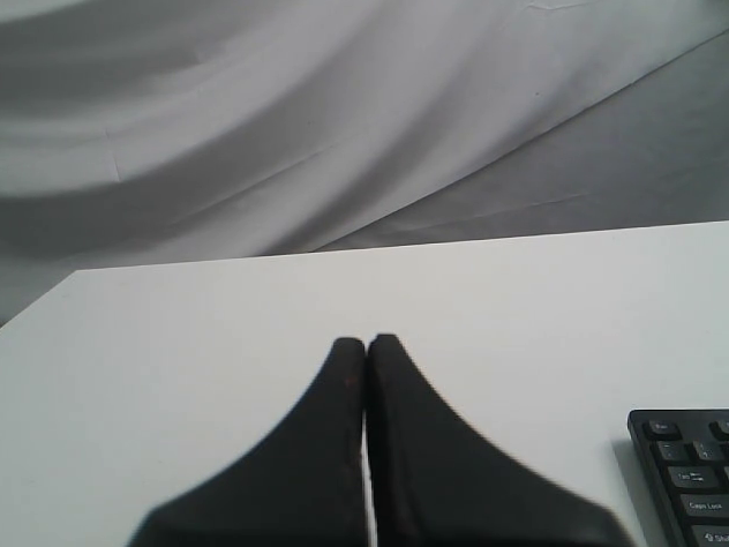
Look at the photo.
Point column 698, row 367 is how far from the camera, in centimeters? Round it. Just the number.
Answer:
40
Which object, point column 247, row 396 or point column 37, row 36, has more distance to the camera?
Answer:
point column 37, row 36
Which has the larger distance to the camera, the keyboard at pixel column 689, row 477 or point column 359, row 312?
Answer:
point column 359, row 312
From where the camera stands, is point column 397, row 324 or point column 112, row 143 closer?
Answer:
point column 397, row 324
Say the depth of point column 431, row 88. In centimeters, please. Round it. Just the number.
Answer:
105
